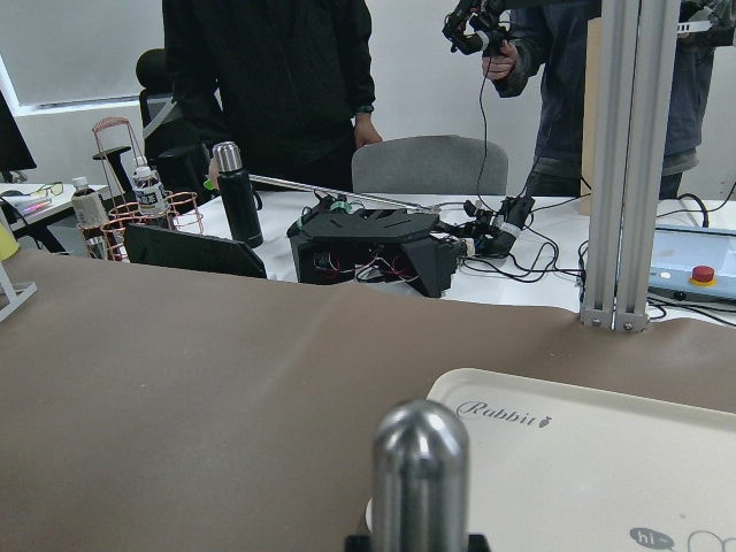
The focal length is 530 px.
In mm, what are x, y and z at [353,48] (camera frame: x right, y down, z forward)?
(-48, -682, 1607)

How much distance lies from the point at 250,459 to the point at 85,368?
0.32 meters

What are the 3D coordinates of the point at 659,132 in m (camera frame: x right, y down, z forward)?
(0.273, -0.133, 0.500)

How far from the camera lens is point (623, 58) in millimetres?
483

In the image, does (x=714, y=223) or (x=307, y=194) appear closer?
(x=714, y=223)

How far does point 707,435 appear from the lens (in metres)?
0.46

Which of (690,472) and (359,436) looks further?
(359,436)

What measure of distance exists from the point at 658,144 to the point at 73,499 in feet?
2.10

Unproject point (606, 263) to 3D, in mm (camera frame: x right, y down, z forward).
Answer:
(257, -11, 575)

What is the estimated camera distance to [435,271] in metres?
0.90

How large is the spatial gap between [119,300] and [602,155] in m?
0.73

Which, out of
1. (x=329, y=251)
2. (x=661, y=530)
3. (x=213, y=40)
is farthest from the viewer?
(x=213, y=40)

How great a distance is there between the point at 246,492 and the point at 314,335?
247 millimetres

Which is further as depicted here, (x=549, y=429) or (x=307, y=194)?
(x=307, y=194)

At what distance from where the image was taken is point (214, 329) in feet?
2.41

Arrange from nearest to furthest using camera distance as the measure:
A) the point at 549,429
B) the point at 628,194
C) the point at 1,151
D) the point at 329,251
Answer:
the point at 549,429
the point at 628,194
the point at 329,251
the point at 1,151

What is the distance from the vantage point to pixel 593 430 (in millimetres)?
478

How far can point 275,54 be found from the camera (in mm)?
1500

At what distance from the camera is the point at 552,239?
1103mm

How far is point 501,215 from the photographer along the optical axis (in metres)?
1.05

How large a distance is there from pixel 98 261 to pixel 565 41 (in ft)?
4.08

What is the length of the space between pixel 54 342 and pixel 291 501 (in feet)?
1.65

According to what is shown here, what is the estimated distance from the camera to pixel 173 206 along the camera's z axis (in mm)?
1326
